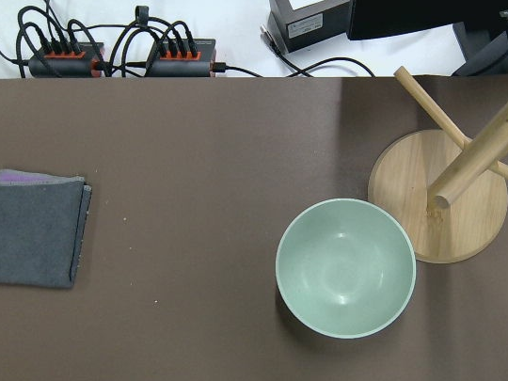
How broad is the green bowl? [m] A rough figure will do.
Around 0.13 meters, I'd say.
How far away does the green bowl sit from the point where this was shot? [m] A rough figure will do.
About 0.47 meters.
